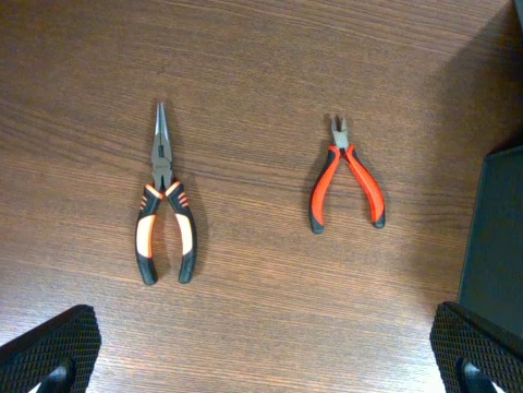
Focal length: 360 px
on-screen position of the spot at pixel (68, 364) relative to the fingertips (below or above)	below
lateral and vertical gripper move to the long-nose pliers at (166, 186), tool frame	0.09 meters to the left, 0.06 meters down
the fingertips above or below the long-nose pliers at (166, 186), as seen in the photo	below
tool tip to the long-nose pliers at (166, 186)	0.25 meters
